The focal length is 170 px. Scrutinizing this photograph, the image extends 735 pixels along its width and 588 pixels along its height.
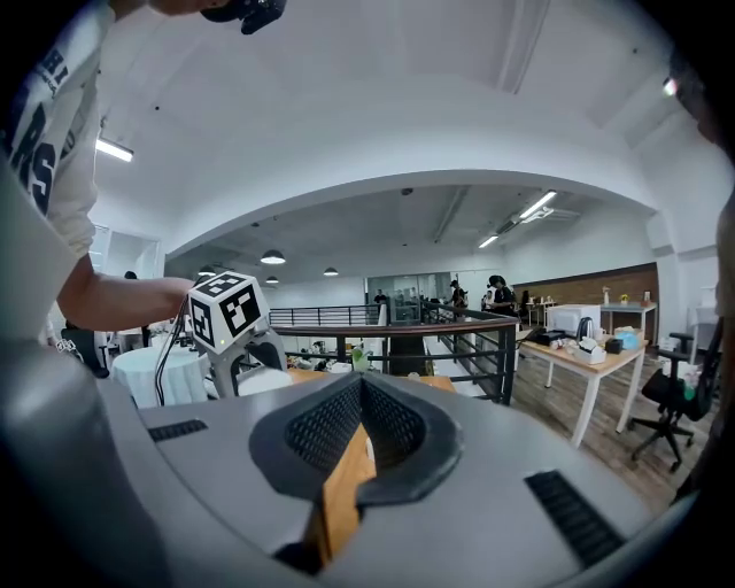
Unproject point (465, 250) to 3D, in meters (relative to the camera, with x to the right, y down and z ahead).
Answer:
(3.375, -1.299, 5.206)

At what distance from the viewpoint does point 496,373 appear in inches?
41.18

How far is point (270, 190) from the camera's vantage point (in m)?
1.50

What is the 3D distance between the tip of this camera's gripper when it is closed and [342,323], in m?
6.59

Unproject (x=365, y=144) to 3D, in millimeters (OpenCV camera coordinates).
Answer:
(20, -1325, 1305)

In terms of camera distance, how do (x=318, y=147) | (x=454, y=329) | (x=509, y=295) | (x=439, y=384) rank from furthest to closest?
1. (x=509, y=295)
2. (x=318, y=147)
3. (x=454, y=329)
4. (x=439, y=384)

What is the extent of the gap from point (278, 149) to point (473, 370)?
3486mm

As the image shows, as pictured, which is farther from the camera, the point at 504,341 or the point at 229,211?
the point at 229,211

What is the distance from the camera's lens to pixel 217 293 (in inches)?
6.37

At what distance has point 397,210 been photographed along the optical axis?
13.923 feet

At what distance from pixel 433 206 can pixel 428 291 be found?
108.28 inches

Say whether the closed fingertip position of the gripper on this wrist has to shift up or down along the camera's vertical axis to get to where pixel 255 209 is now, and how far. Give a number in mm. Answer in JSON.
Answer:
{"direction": "up", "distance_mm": 878}

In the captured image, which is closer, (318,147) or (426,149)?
(426,149)

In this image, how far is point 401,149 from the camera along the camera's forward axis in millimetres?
1223

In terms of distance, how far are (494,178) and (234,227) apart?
108.84 inches

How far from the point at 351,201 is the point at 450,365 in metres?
3.94

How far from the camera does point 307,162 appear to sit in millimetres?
1429

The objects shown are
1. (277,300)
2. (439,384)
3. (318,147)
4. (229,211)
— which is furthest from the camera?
(277,300)

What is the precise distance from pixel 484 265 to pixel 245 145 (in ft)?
21.80

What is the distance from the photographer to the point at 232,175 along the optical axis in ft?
5.63

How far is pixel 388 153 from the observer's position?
1.25m

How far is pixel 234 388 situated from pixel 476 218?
570.4 cm

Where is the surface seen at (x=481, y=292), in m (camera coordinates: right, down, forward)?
(3.882, 0.070, 5.082)

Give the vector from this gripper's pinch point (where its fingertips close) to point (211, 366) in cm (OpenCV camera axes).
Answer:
(-19.6, 5.0, 7.1)

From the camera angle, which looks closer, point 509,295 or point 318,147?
point 318,147

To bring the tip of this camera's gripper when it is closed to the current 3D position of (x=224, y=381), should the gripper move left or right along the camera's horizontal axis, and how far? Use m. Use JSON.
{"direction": "left", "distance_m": 0.181}

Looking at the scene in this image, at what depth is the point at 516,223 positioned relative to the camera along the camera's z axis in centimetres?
328.3
